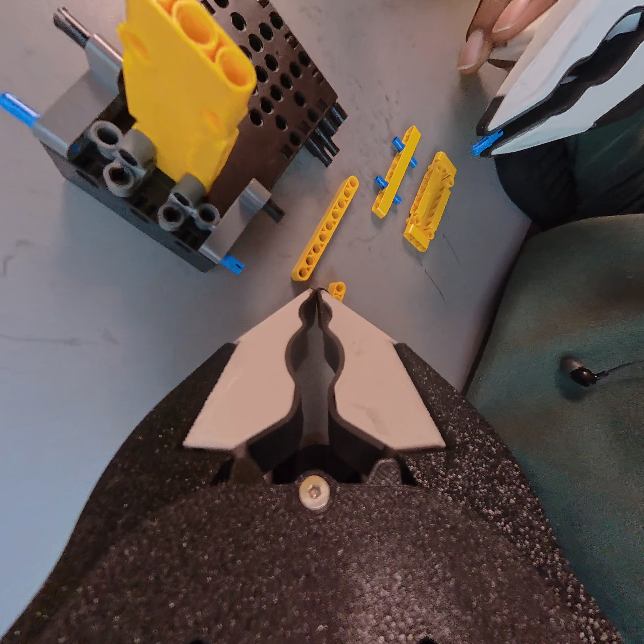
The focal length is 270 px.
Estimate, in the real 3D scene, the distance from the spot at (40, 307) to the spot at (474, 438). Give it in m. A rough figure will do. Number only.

0.14

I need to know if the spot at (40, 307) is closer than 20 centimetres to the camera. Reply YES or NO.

YES

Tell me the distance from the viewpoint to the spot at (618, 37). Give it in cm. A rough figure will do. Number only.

13

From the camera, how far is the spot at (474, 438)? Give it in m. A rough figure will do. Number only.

0.07

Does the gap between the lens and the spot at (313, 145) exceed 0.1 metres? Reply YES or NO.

YES

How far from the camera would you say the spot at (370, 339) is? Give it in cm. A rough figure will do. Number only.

10

